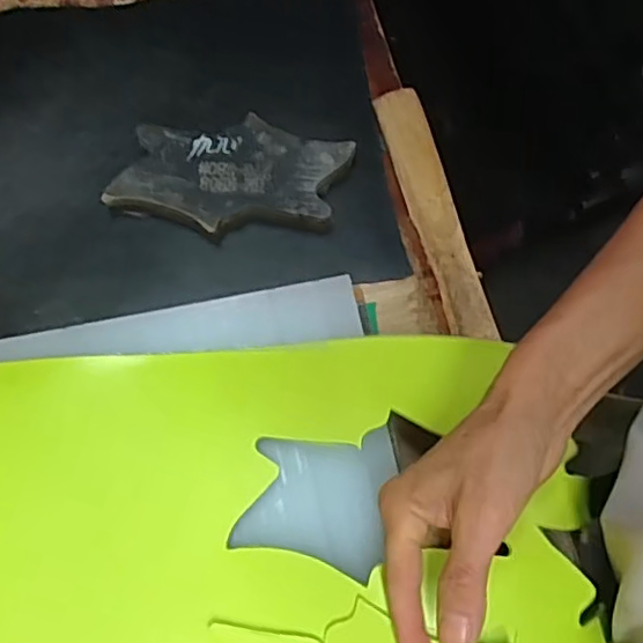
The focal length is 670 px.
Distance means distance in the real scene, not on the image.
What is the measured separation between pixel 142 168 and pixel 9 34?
0.20 metres

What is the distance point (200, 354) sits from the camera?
43.8cm

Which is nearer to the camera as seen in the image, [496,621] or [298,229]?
[496,621]

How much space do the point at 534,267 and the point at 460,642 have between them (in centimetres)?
102.8

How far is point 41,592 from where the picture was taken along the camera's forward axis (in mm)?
399

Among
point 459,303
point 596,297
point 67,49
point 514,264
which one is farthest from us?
point 514,264

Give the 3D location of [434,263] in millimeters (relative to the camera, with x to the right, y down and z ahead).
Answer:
(86, -45, 515)

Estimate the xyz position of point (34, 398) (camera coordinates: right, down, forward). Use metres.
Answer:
(-0.182, 0.049, 0.426)

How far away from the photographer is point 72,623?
39.3cm

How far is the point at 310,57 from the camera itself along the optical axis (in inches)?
22.61

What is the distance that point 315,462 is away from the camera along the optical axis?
1.393 ft

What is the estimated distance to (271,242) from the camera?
1.706 ft

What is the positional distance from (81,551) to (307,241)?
0.27 m

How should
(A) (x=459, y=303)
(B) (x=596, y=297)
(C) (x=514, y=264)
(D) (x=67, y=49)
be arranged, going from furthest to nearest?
(C) (x=514, y=264) > (D) (x=67, y=49) > (A) (x=459, y=303) > (B) (x=596, y=297)

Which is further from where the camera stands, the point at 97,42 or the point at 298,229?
the point at 97,42

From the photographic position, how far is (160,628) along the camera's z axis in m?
0.39

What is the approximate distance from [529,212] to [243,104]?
2.364ft

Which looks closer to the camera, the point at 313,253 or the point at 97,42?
the point at 313,253

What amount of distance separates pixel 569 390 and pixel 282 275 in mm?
236

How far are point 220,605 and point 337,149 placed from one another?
332mm

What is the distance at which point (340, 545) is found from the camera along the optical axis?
1.346 ft

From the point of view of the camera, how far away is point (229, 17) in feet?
1.88

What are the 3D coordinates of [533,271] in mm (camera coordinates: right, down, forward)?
(396, -94, 1256)
